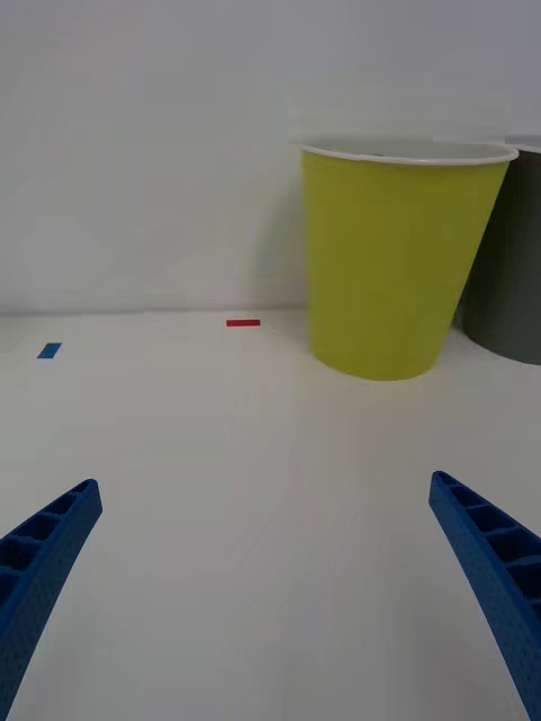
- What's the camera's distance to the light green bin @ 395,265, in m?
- 0.410 m.
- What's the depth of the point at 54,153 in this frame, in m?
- 0.512 m.
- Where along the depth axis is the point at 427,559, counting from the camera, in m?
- 0.303 m.
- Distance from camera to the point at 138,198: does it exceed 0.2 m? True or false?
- True.
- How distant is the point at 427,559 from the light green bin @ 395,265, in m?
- 0.250 m.
